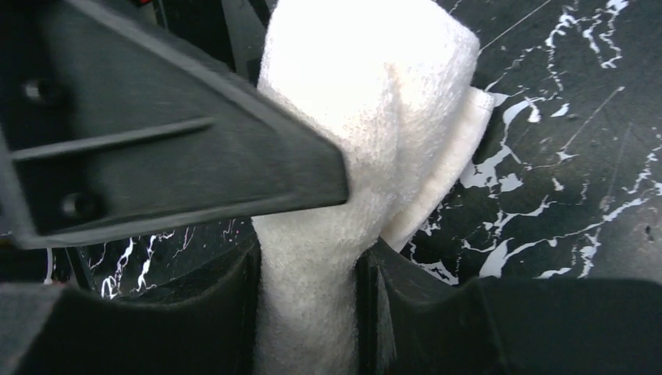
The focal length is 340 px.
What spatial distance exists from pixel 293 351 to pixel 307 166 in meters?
0.076

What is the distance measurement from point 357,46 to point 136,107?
5.7cm

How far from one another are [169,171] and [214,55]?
9.4cm

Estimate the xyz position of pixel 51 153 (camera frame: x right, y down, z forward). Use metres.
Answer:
(-0.068, -0.009, 0.082)

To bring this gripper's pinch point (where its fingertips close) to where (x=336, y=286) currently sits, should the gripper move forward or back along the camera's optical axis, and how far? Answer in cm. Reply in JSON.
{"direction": "back", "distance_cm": 3.7}

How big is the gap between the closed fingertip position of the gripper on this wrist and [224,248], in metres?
0.104

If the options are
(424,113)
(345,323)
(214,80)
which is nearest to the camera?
(214,80)

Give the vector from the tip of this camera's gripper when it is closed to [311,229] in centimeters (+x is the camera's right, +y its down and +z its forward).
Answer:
(0.2, -0.6, -4.9)

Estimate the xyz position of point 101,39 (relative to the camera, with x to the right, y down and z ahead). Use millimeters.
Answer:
(-55, -36, 79)

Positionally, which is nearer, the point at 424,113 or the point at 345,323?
the point at 424,113

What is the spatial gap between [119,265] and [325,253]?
0.299m

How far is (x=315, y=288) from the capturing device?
0.360 feet

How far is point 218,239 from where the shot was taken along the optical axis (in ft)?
0.763

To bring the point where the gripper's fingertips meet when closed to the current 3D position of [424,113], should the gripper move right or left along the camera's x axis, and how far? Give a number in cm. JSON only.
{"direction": "right", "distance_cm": 3.5}

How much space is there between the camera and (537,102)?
125 mm

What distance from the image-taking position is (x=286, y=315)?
11.3 centimetres

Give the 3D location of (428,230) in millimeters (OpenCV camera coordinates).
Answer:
(42, 17, 148)

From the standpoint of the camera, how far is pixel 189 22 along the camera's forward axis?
0.471 ft

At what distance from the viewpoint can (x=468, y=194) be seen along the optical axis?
0.454 ft

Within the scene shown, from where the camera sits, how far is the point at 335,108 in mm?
89

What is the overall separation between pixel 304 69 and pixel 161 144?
0.133 ft

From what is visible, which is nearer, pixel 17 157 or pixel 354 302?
pixel 17 157

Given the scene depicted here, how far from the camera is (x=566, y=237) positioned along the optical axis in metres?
0.119

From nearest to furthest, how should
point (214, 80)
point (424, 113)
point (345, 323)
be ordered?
1. point (214, 80)
2. point (424, 113)
3. point (345, 323)

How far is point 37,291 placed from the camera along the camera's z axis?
0.113 feet

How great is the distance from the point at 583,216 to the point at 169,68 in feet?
0.444
